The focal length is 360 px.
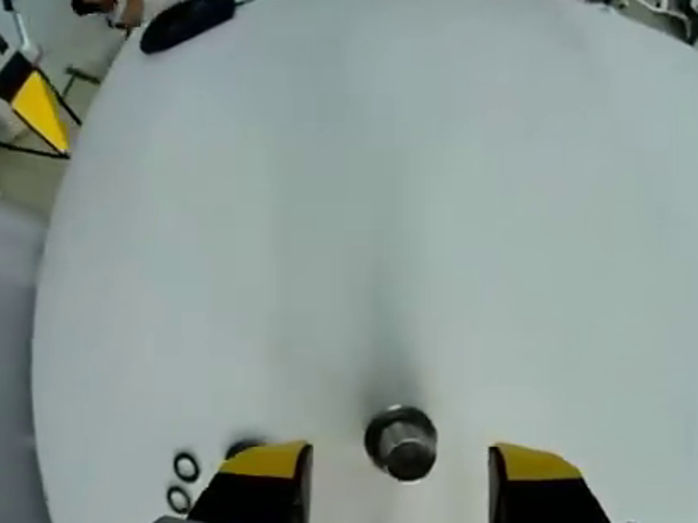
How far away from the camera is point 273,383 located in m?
0.185

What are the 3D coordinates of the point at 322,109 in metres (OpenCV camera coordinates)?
(-0.021, -0.112, 0.248)

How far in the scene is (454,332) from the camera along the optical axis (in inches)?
7.43

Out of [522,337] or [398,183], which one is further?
[398,183]

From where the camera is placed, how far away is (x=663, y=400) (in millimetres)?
160

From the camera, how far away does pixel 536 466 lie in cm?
7.2

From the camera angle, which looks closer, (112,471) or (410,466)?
(410,466)

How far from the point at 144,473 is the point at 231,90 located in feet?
0.943

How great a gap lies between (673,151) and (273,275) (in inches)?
14.79

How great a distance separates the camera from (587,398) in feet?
0.553

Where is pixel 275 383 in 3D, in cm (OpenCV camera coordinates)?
(-4.1, 6.5, 18.5)

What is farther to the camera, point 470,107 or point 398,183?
point 470,107

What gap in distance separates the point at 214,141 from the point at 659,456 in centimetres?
39.2

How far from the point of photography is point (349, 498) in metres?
0.161

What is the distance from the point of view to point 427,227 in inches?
8.31

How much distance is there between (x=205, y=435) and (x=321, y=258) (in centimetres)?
12.4

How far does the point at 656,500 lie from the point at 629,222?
0.683 feet

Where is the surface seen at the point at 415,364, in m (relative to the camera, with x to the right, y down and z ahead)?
(0.035, 0.055, 0.184)

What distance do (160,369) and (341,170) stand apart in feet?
0.556

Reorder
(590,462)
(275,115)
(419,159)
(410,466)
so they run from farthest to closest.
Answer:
1. (275,115)
2. (419,159)
3. (590,462)
4. (410,466)

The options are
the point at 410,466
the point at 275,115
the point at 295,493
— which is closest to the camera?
the point at 295,493

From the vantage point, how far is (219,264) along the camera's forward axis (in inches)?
8.31

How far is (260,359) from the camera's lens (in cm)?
19.0
